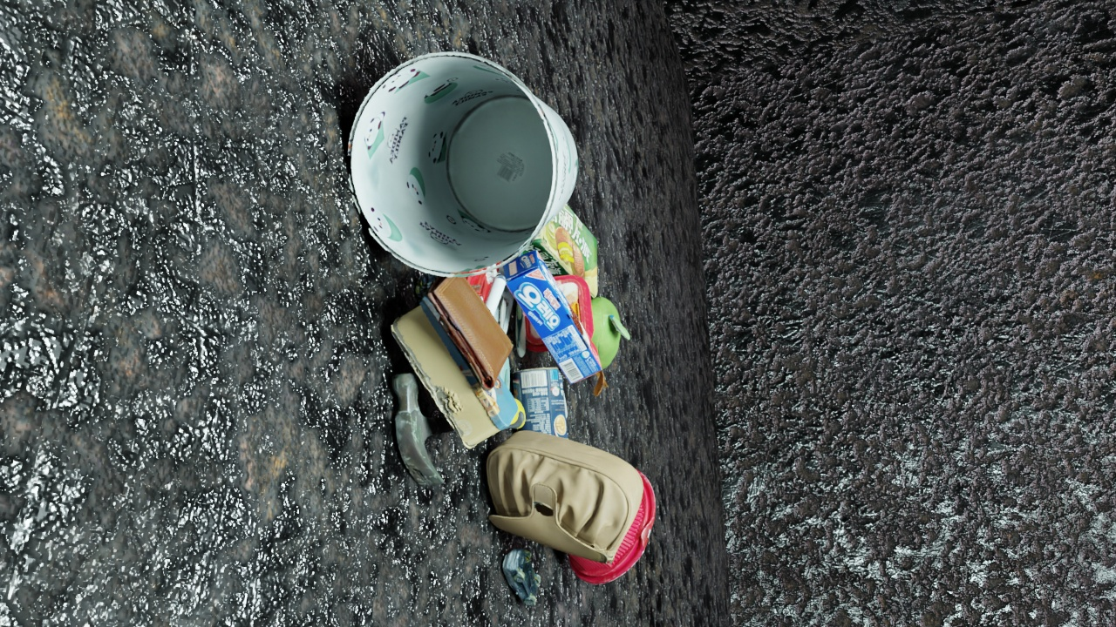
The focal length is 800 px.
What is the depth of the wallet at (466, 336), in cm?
87.4
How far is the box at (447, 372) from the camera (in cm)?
89.8
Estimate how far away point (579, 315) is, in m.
1.23
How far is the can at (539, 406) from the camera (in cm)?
119.0
